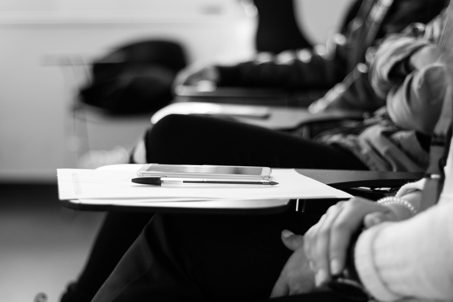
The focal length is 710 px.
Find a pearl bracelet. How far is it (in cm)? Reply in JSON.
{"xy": [397, 202], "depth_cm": 72.3}
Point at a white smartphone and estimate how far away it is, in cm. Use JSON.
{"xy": [205, 171], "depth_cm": 76.5}
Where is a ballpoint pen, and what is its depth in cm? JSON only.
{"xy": [197, 180], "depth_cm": 74.5}
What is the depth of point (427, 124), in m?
0.97
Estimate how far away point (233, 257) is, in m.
0.73
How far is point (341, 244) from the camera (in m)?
0.63
